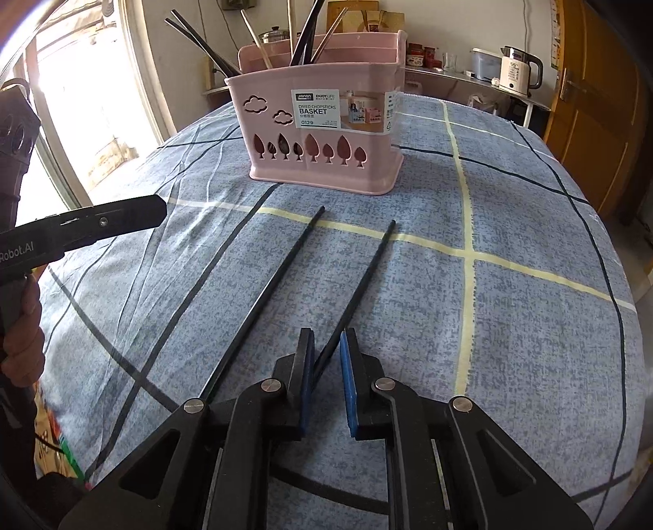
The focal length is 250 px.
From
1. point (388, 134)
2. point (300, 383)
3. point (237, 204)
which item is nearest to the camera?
point (300, 383)

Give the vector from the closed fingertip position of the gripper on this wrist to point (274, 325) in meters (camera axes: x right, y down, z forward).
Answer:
(-0.029, -0.008, 0.005)

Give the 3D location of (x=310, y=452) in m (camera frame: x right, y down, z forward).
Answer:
(-0.006, 0.080, 0.092)

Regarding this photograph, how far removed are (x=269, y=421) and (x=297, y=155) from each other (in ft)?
0.662

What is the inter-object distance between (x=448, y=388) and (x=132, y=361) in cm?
18.7

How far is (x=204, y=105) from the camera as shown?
1.120 meters

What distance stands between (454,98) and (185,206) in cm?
158.1

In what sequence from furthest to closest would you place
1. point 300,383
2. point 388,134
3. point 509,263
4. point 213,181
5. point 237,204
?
point 213,181 → point 237,204 → point 388,134 → point 509,263 → point 300,383

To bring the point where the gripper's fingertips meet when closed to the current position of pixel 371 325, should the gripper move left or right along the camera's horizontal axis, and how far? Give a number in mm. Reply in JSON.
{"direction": "right", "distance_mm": 23}

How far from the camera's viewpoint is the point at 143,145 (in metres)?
1.158

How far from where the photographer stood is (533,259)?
0.458 feet

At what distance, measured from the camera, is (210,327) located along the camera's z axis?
0.137 m

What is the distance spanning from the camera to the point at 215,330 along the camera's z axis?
0.442ft

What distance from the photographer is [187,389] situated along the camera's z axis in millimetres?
113

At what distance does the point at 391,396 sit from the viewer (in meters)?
0.070

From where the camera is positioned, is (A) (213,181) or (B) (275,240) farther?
(A) (213,181)

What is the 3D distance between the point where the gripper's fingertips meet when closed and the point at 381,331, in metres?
0.029

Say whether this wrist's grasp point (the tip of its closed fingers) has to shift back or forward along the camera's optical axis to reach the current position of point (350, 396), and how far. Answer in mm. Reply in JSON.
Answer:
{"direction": "back", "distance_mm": 55}

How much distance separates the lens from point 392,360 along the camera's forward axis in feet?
0.378

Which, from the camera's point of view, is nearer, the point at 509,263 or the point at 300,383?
the point at 300,383

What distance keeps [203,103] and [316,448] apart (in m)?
1.649

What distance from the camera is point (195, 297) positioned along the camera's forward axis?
0.151m

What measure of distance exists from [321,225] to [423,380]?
4.87 inches

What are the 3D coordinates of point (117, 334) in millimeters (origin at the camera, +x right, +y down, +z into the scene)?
(-153, 45, 134)

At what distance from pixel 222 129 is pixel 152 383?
0.411 meters

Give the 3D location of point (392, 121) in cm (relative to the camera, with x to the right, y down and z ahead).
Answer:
(5.0, -11.3, 15.7)

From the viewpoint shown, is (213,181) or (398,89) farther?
(213,181)
